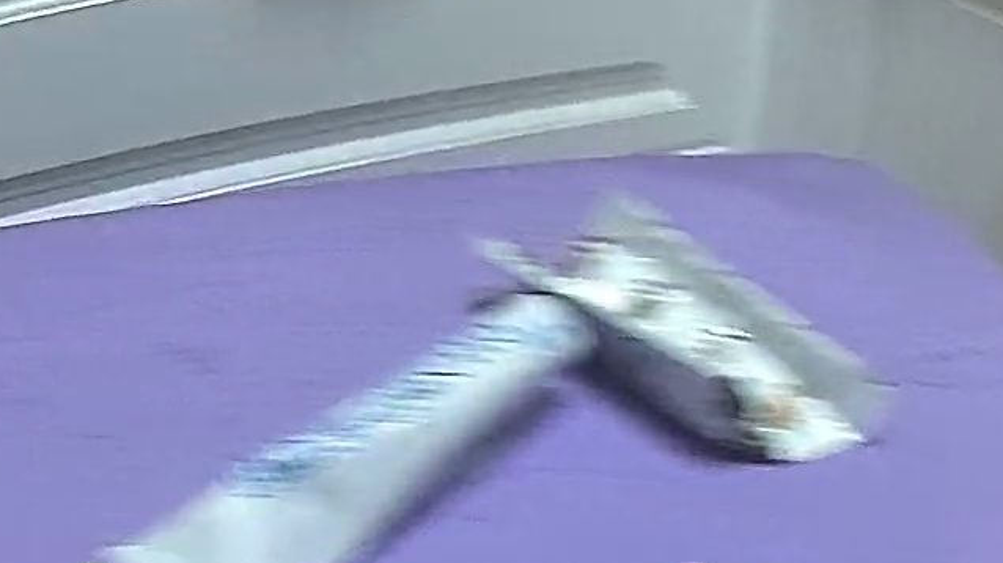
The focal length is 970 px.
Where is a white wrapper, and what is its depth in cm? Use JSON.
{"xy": [299, 510], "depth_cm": 21.6}
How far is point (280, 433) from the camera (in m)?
0.273
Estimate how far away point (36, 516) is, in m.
0.246
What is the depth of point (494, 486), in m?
0.252
